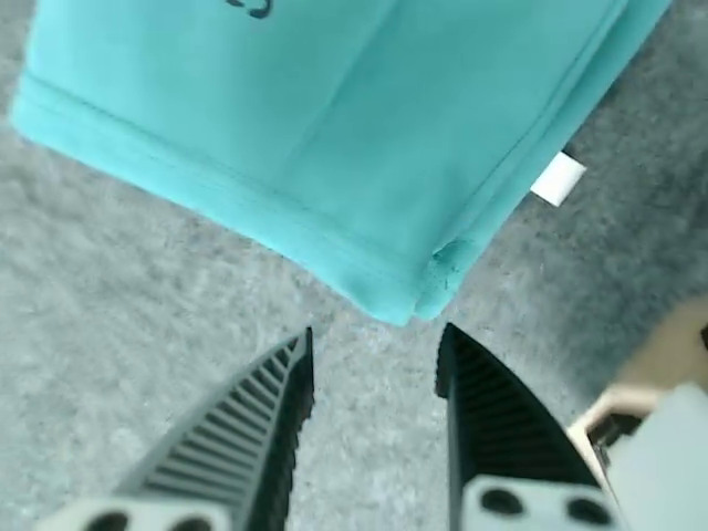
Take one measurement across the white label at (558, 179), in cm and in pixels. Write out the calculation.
Actual size ≈ 1.0 cm
Edge pixels: (545, 169), (571, 189)
Apparent size = √((571 - 545)² + (189 - 169)²) = 33 px
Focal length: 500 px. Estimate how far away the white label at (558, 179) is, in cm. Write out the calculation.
Depth = focal length · actual size / apparent size = 500 · 1.0 / 33 = 15.2 cm
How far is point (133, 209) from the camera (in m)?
0.169
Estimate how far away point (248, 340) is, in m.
0.182
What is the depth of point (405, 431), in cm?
18.7
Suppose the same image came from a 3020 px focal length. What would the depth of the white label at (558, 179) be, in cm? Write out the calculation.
Depth = focal length · actual size / apparent size = 3020 · 1.0 / 33 = 91.5 cm
